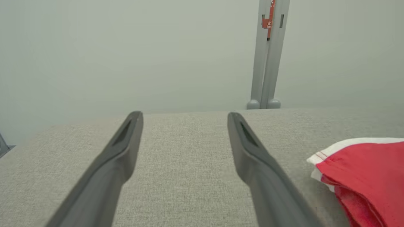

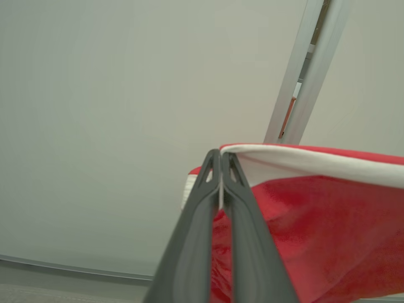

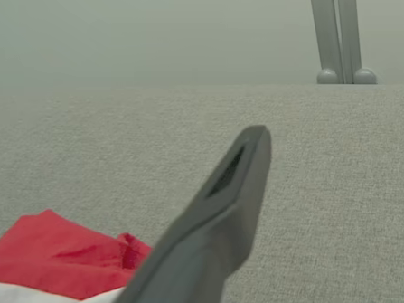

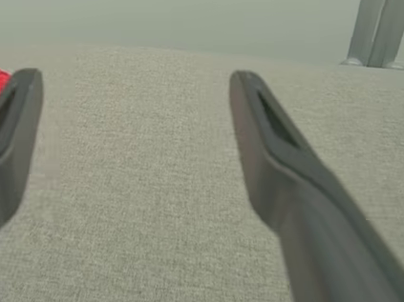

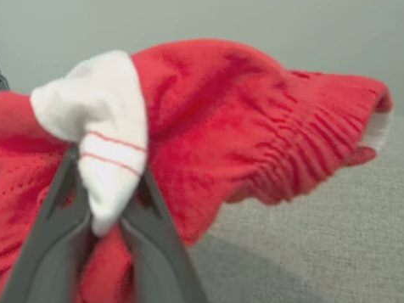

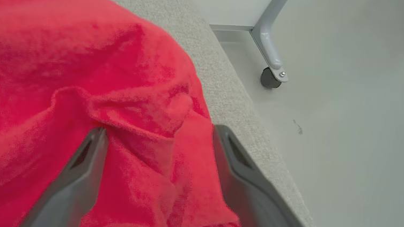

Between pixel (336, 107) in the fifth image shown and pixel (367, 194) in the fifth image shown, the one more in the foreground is pixel (336, 107) in the fifth image shown.
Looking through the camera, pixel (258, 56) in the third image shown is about 32.2 inches away.
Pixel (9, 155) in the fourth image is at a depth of 3.1 inches.
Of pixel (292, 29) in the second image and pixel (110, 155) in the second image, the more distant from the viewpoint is pixel (110, 155) in the second image.
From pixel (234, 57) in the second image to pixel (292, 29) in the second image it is 4.5 inches.
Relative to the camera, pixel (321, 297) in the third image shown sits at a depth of 10.2 inches.
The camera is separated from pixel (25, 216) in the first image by 8.2 inches.
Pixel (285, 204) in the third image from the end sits 3.4 inches from the camera.
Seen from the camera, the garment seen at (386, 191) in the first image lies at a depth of 7.7 inches.
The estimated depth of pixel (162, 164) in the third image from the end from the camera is 13.1 inches.
